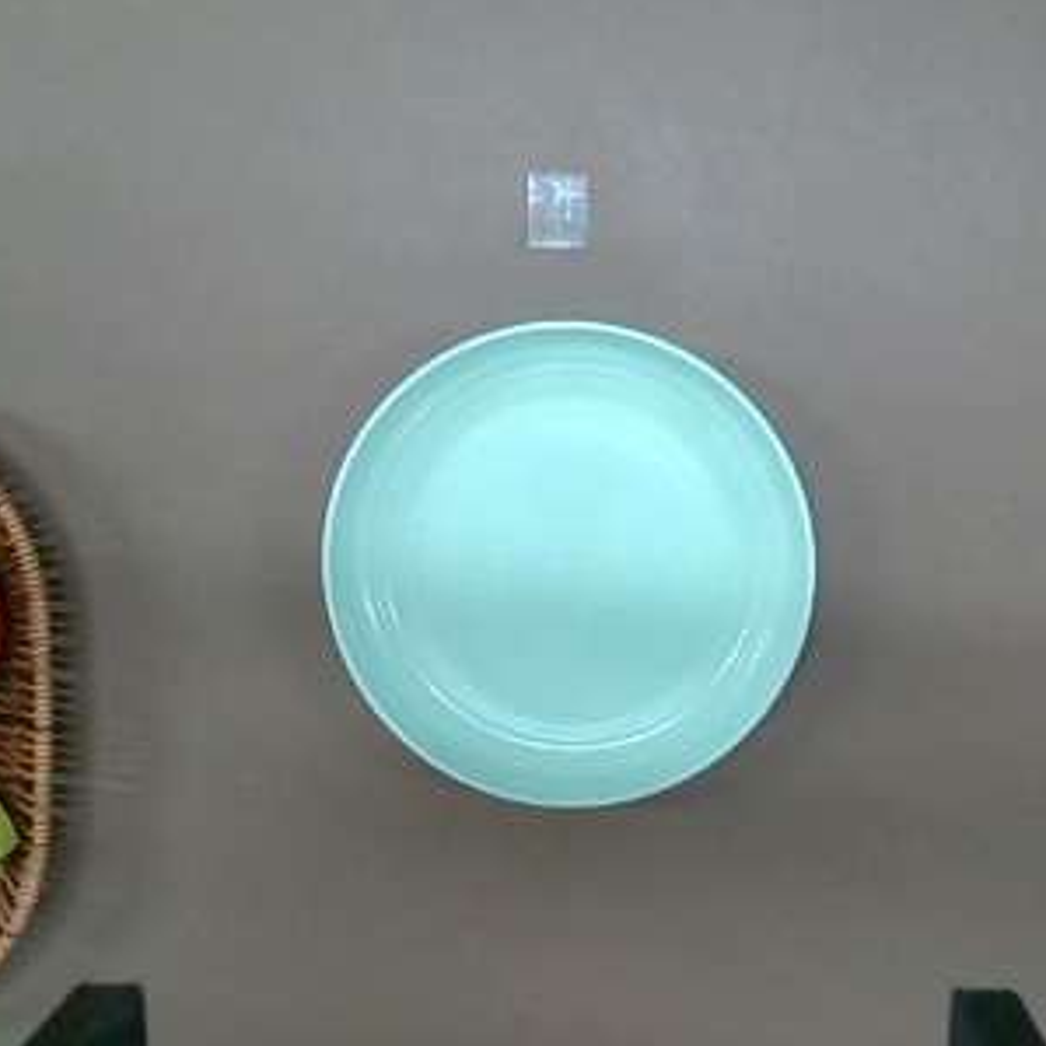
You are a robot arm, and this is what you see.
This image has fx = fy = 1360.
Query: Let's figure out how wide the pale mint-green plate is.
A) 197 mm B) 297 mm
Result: A
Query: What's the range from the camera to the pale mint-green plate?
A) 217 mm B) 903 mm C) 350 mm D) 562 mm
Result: D
